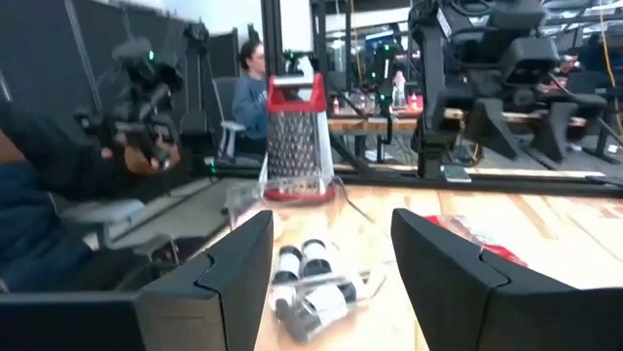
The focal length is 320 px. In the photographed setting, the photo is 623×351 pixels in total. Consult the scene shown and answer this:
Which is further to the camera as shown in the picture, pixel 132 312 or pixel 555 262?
pixel 555 262

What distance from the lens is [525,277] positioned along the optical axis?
0.201 feet

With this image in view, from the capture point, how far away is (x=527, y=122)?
39.0 centimetres

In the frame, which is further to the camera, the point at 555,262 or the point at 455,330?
the point at 555,262

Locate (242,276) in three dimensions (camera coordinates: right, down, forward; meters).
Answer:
(-0.015, 0.023, 0.072)

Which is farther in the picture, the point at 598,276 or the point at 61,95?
the point at 61,95

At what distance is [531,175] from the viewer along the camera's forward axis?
713mm

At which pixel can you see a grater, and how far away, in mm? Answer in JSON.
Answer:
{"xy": [295, 146], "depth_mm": 632}

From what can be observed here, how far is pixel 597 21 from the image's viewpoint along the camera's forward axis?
3.64 metres

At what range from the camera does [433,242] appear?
0.08m

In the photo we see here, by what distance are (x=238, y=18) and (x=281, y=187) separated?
3896 mm

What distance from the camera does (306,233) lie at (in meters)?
0.54

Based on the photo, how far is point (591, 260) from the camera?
1.394ft

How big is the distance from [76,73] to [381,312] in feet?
9.44

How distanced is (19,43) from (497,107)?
279.4 cm

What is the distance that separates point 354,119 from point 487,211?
128.3cm

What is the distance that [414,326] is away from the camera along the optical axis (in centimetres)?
33.3

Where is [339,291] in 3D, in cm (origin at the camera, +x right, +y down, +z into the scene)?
(3.1, 12.5, 33.7)
